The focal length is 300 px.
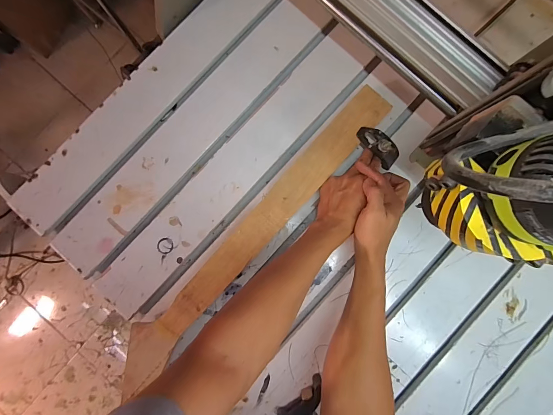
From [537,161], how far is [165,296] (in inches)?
20.17

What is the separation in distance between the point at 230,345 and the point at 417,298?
34.9 centimetres

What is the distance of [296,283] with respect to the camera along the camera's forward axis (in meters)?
0.374

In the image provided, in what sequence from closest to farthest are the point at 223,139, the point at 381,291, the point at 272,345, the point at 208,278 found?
1. the point at 272,345
2. the point at 381,291
3. the point at 208,278
4. the point at 223,139

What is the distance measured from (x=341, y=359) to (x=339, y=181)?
253 mm

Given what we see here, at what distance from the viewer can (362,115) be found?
49.2 centimetres

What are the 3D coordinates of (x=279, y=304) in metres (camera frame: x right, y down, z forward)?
(0.004, 0.114, 0.350)

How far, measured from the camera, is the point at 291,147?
0.535 m

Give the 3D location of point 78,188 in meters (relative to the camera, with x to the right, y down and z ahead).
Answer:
(-0.347, -0.033, 0.526)

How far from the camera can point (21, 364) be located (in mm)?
1255

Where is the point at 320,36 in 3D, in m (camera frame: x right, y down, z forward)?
(0.080, -0.310, 0.543)

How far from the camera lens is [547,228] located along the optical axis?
7.26 inches

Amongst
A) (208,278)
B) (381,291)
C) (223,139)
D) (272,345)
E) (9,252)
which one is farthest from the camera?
(9,252)

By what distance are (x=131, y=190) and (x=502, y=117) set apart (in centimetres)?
51.8

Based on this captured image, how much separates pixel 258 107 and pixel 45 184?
393 millimetres

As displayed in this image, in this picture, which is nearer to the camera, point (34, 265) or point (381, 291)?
point (381, 291)

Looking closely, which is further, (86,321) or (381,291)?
(86,321)

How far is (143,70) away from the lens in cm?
53.0

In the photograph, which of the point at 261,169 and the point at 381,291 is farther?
the point at 261,169

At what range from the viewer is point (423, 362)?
1.630 feet

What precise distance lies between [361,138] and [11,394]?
1.705m

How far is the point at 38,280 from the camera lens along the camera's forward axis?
1282mm

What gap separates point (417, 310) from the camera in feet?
1.647
